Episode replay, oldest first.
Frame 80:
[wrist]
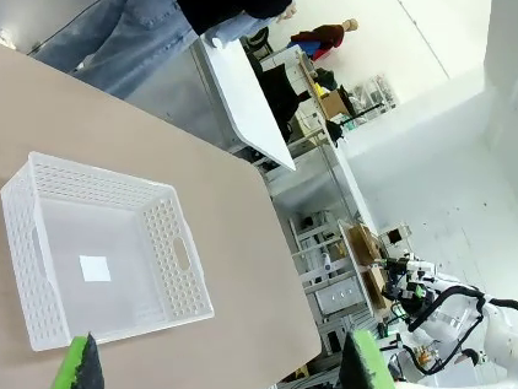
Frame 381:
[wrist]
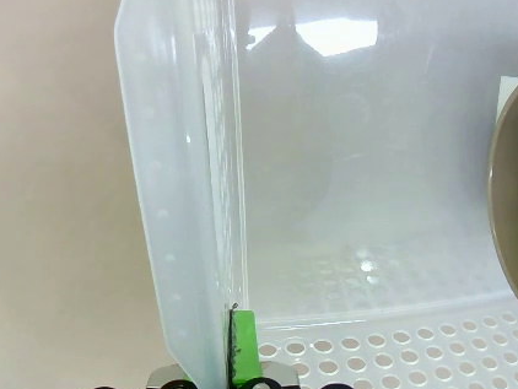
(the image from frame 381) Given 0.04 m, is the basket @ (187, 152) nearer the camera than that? no
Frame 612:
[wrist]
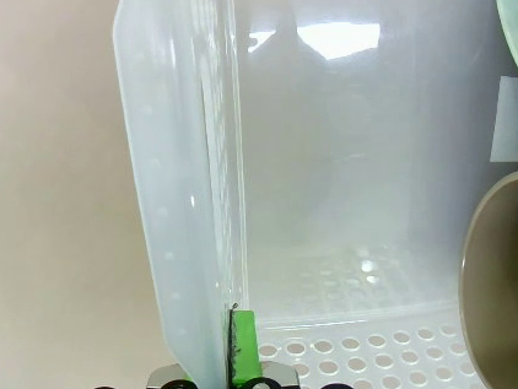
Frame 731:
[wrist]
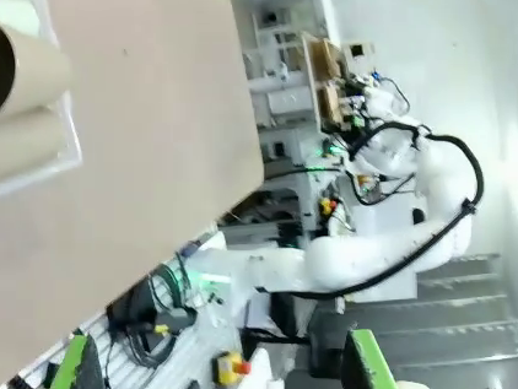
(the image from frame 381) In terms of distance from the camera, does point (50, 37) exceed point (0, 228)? no
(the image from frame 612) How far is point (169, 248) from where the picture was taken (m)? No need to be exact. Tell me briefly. Maybe 0.1 m.
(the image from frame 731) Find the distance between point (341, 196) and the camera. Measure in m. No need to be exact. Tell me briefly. 2.8 m.
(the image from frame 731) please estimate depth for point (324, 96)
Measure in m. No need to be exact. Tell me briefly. The depth is 2.5 m.
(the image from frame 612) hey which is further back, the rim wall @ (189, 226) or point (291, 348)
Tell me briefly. Point (291, 348) is further away.
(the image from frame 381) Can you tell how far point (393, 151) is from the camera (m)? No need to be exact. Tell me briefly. Estimated at 0.2 m.
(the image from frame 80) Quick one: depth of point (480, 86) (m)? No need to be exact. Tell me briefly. 3.8 m.
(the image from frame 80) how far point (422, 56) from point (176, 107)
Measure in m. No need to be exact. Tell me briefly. Around 3.1 m.
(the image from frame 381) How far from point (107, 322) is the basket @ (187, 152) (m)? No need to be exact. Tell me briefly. Roughly 0.2 m.
